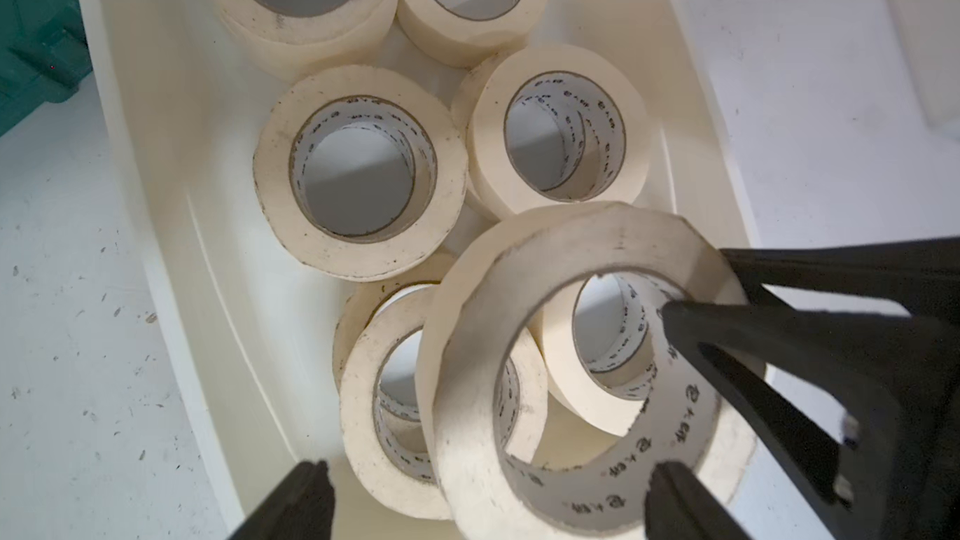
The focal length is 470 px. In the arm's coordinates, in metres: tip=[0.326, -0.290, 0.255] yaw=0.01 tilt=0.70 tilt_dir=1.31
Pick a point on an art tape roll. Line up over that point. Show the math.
Art tape roll: pixel (347, 97)
Spot straight below the gripper: (458, 434)
Gap right in the picture: about -0.048 m
Gap up in the picture: about 0.148 m
Picture right, in the arm's axes = (cos(yaw), sin(yaw)) = (cos(0.01), sin(0.01)) = (1.000, 0.010)
Picture up, in the arm's axes = (-sin(yaw), cos(yaw)) = (-0.010, 1.000)
Move = gap right * picture right + gap up * picture up = -0.048 * (1.000, 0.010) + 0.148 * (-0.010, 1.000) = (-0.049, 0.148) m
Goal = tip + move = (0.326, -0.290) + (-0.049, 0.148) = (0.277, -0.142) m
Length of the move = sqrt((-0.049)^2 + 0.148^2) = 0.156 m
Lined up before the move (within 0.02 m)? 0.156 >= 0.02, so no
